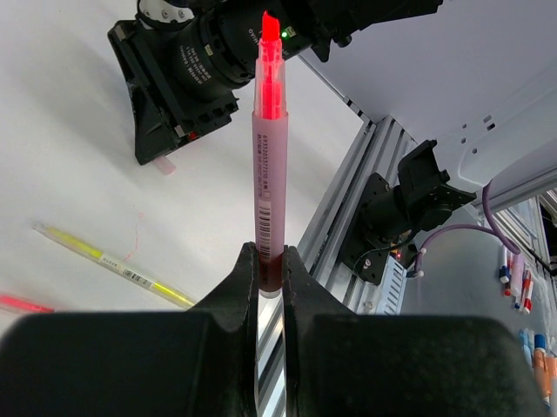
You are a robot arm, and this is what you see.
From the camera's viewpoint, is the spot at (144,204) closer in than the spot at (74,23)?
Yes
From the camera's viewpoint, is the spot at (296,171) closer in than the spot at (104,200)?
No
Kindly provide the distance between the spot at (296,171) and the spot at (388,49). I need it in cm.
Straight line: 35.6 cm.
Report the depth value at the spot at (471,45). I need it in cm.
Its depth is about 58.1 cm.
